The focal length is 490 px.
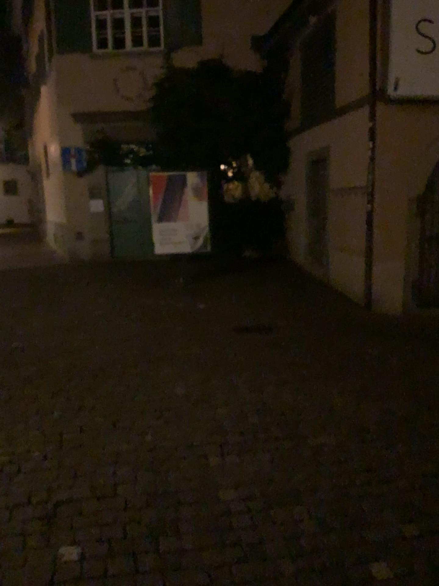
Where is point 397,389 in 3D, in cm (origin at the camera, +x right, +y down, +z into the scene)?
(148, 84, 407)

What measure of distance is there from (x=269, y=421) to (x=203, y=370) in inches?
43.5

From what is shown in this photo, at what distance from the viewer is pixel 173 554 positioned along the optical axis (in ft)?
7.01

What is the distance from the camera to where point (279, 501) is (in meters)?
2.54

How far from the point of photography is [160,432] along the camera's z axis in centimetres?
322

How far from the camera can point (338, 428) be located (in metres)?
3.37

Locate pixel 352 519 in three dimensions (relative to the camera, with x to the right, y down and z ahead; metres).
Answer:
(0.65, 1.14, 2.41)

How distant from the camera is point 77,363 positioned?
14.8 feet

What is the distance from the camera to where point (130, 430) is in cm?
323

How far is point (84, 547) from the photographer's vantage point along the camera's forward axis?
2148mm

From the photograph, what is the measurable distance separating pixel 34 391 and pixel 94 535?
6.20 ft

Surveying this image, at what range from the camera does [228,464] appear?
287 centimetres

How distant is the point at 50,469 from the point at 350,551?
1.62 metres

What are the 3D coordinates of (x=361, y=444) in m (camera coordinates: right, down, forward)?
(0.91, 1.00, 3.15)

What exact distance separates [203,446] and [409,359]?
8.66ft

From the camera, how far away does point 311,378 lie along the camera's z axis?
14.1ft

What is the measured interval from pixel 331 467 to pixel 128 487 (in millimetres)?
1165
